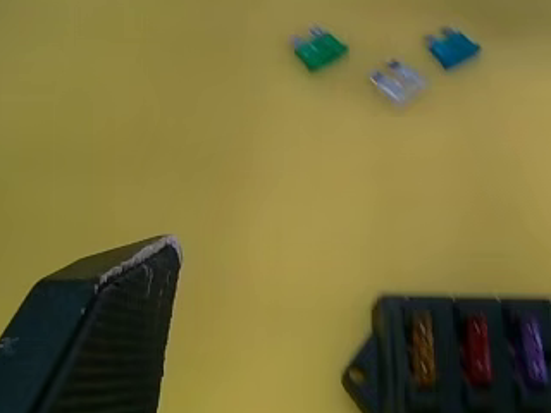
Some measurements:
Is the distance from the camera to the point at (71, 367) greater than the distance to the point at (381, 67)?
No.
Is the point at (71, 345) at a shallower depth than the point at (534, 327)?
Yes.
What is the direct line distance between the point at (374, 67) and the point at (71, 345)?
20.6 centimetres.
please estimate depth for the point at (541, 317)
18.3 centimetres.
